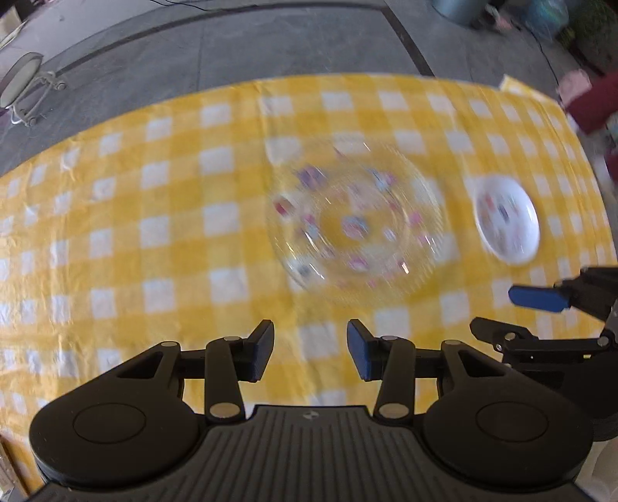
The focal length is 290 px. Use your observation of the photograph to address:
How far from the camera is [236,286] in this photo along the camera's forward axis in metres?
0.241

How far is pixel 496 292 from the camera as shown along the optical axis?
0.258m

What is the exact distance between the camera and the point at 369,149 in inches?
10.75

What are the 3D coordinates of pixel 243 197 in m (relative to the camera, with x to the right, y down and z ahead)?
(-0.061, -0.055, 0.255)

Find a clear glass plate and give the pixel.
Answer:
(355, 216)

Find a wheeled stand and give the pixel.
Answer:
[27, 85]

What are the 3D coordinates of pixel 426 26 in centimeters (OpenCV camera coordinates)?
(51.4, -102.1, 88.4)

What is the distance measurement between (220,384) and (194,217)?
210 mm

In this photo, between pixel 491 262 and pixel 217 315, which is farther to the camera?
pixel 491 262

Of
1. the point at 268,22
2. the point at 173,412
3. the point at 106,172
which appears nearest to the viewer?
the point at 173,412

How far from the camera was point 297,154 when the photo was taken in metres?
0.266

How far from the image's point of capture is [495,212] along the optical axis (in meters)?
0.272

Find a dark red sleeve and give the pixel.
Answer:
(595, 104)

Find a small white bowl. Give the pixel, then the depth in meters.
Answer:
(506, 220), 0.272 meters

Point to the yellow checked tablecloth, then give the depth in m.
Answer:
[154,231], 0.244 m

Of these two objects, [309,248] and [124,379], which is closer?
[124,379]

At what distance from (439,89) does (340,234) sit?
24.8 cm

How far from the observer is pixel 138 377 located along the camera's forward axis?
72 mm

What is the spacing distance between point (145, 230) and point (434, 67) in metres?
1.091

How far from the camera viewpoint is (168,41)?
0.778 m

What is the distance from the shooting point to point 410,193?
268 millimetres

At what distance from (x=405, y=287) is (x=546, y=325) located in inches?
8.23
